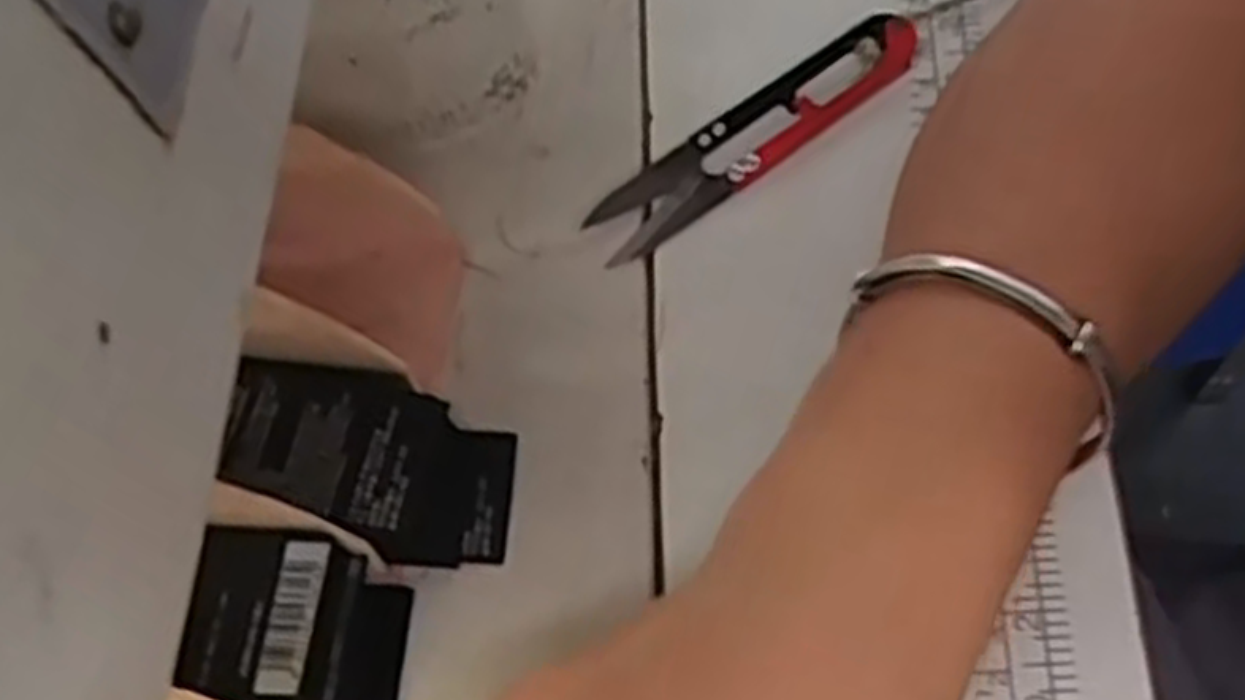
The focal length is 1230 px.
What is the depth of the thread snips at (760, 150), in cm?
33.7
